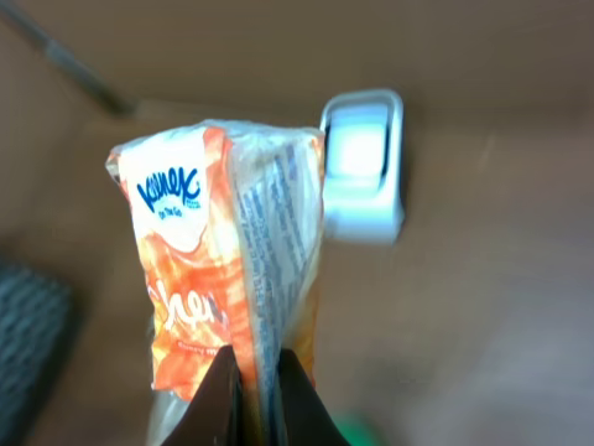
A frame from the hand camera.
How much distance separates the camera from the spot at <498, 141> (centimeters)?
Roughly 43 centimeters from the viewpoint.
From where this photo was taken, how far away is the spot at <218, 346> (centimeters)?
Estimated at 9 centimeters.
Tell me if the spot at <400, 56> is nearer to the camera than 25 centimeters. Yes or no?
no
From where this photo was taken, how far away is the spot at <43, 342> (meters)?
Depth: 0.52 meters.
